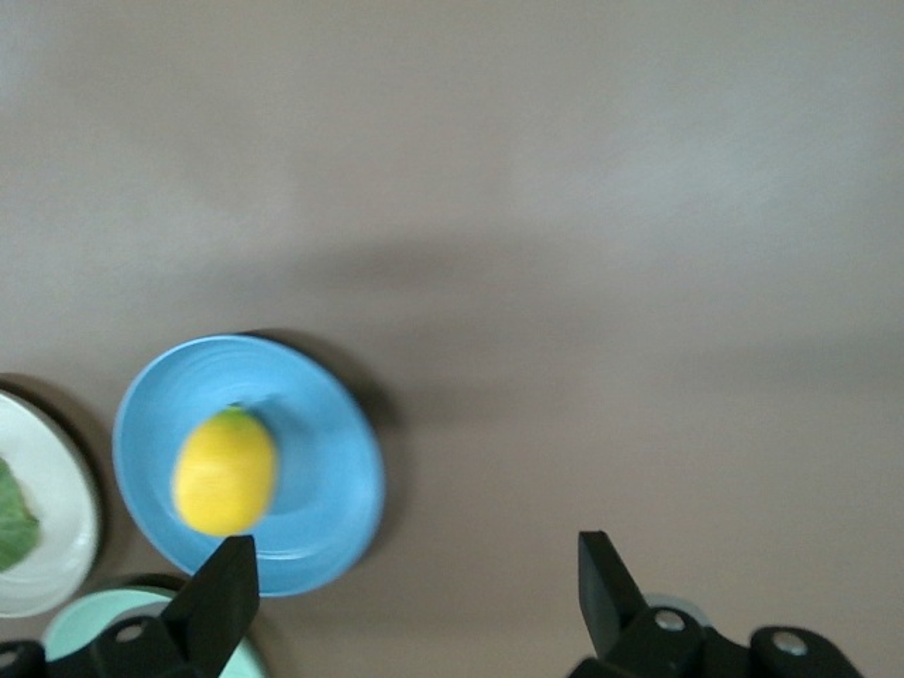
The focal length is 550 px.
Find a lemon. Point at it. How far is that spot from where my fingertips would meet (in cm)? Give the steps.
Where the fingertips would meet: pixel (419, 540), depth ~ 16.4 cm
Lemon: pixel (223, 471), depth ~ 34.3 cm
Forward = object depth - fingertip depth = 34.3 - 16.4 = 17.9 cm
Right of the fingertips ~ -13.5 cm
Down from the fingertips ~ 2.2 cm
Straight-line distance = sqrt(forward**2 + right**2 + down**2) = sqrt(17.9**2 + (-13.5)**2 + 2.2**2) = 22.5 cm
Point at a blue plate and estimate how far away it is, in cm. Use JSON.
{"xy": [326, 473], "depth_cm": 39.5}
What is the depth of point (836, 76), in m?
0.306
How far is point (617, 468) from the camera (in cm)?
37.2
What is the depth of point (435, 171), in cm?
34.8
